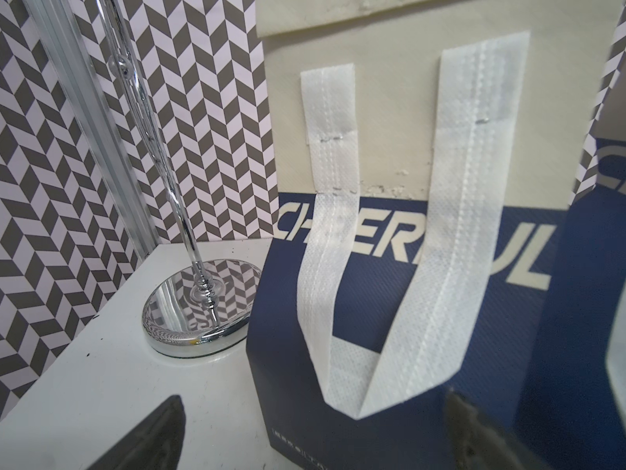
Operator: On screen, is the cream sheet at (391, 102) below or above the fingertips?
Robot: In the photo, the cream sheet at (391, 102) is above the fingertips.
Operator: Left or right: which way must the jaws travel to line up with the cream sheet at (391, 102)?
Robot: My answer: right.
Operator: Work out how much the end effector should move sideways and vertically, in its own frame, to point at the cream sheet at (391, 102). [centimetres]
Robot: The alignment correction needed for the cream sheet at (391, 102) in the tool frame is 3.7 cm to the right and 9.1 cm up.
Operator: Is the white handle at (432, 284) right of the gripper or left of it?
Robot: For the white handle at (432, 284), it's right.
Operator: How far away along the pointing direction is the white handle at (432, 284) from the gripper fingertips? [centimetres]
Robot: Looks like 2.6 cm.
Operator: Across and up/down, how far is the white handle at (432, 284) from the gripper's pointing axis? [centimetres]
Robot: Move 5.2 cm to the right and 3.0 cm up.
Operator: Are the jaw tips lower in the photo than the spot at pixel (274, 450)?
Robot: No.
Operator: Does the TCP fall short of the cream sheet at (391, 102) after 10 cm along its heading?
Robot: No
